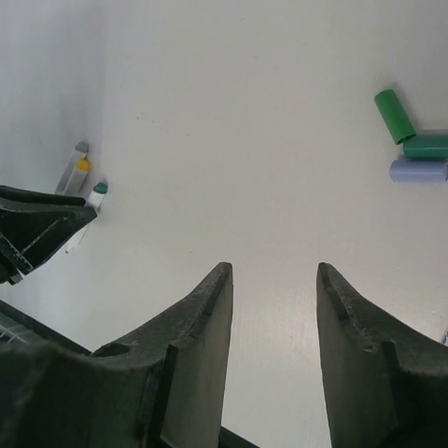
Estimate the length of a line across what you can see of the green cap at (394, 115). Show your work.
True size ≈ 3.0 cm
Edge pixels: (382, 92), (406, 138)
Size in the image = sqrt((406 - 382)^2 + (138 - 92)^2) = 52 px
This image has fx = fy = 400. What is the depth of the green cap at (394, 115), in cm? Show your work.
Distance = focal length * true size / size in the image = 400 * 3.0 / 52 = 23.1 cm
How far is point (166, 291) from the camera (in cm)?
37.0
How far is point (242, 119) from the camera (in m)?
0.30
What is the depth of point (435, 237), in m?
0.23
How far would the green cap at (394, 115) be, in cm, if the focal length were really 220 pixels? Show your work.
Distance = focal length * true size / size in the image = 220 * 3.0 / 52 = 12.7 cm
